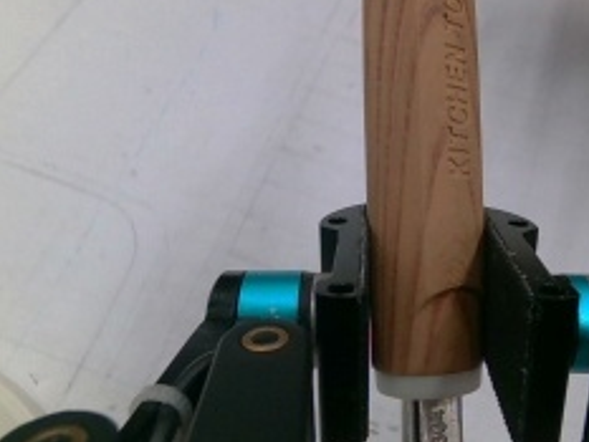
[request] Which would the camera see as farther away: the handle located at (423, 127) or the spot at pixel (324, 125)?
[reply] Farther: the spot at pixel (324, 125)
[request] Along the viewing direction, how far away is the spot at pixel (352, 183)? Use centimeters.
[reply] The spot at pixel (352, 183) sits about 26.2 cm away.
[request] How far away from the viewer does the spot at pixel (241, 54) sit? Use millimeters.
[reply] Roughly 298 mm.
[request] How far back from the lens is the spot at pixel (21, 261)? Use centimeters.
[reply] Estimated at 23.8 cm.
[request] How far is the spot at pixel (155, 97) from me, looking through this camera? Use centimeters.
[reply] It's 28.2 cm away.
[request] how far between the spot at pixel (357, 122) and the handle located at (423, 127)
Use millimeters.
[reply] They're about 205 mm apart.
